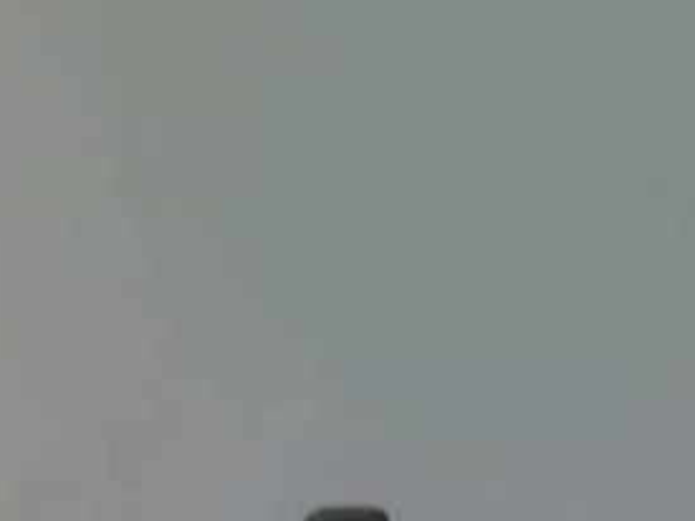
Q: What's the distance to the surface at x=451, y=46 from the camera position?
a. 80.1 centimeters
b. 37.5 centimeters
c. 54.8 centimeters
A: c.
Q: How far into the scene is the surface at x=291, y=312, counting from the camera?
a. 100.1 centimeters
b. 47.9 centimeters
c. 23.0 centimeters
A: b.
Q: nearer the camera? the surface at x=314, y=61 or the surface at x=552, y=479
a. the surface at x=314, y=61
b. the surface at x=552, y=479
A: b.
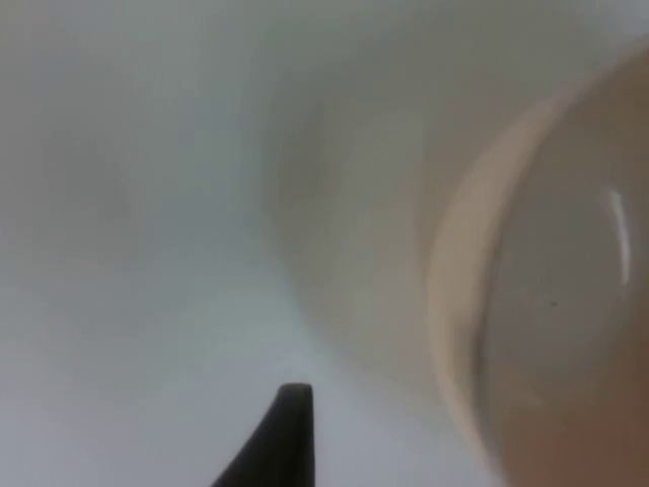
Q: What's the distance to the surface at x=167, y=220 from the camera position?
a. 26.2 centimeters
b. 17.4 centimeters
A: b.
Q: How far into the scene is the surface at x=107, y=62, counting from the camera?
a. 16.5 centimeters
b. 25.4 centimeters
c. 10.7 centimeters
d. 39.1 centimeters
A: a.
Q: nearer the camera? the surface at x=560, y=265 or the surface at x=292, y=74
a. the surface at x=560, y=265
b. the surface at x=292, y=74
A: b.
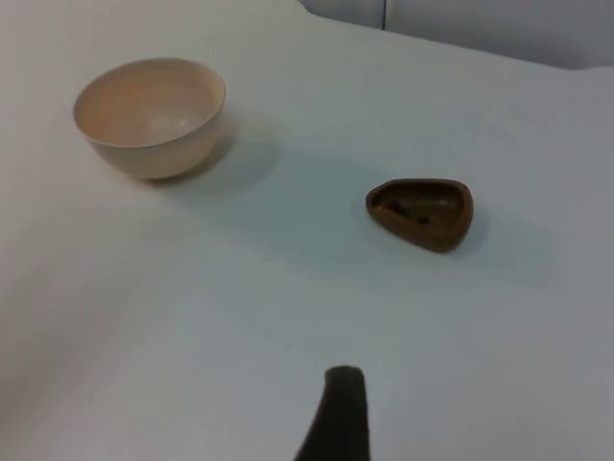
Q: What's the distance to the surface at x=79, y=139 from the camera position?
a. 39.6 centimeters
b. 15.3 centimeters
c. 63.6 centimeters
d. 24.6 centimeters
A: c.
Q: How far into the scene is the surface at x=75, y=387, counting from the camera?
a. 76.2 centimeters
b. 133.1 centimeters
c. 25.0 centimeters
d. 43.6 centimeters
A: d.
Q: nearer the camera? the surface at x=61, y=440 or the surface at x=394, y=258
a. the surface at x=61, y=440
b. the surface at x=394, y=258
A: a.
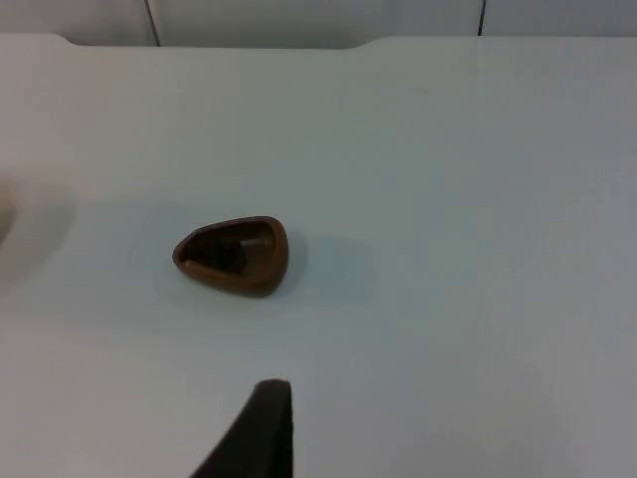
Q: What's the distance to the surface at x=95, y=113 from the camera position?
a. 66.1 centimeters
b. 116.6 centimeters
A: a.
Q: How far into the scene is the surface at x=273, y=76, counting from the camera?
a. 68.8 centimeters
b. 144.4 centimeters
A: a.
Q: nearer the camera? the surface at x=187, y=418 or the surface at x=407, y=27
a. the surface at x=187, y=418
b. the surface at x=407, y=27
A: a.
